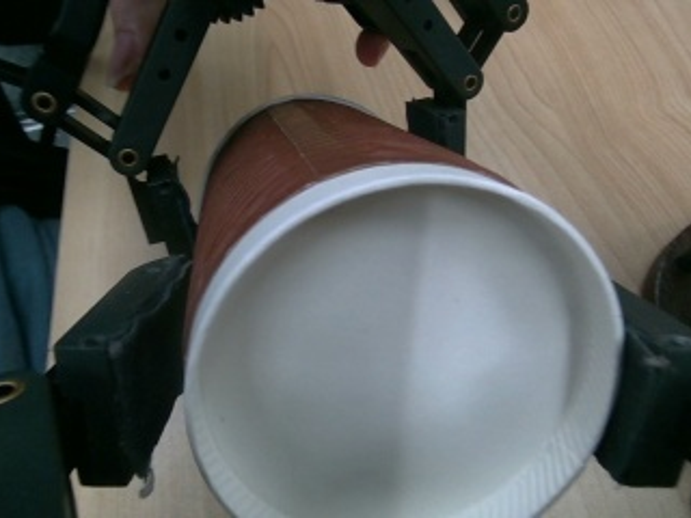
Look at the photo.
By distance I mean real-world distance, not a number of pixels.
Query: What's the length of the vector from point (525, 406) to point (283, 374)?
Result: 3.7 cm
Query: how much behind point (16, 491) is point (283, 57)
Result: 22.9 cm
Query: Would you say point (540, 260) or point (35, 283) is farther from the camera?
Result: point (35, 283)
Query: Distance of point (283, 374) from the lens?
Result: 6.6 cm
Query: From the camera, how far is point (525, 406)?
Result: 7.3 cm
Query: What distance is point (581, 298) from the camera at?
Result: 6.8 cm
